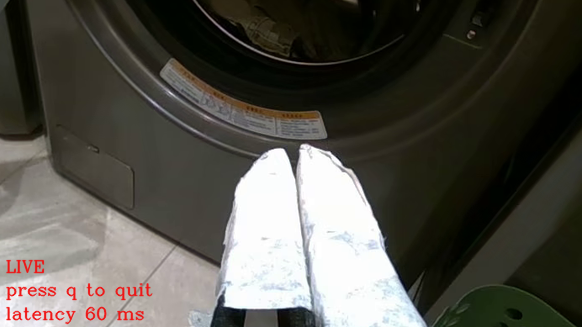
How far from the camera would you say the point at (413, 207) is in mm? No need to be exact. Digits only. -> 682
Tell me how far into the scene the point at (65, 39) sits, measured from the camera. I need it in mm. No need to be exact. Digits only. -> 749
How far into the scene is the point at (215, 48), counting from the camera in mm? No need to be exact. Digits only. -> 725
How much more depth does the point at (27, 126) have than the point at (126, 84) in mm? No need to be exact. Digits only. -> 255
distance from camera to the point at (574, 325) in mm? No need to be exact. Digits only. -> 640
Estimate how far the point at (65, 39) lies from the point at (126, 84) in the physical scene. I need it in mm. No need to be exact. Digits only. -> 109
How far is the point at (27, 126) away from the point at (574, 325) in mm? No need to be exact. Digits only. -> 930
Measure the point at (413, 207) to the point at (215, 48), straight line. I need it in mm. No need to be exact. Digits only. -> 325
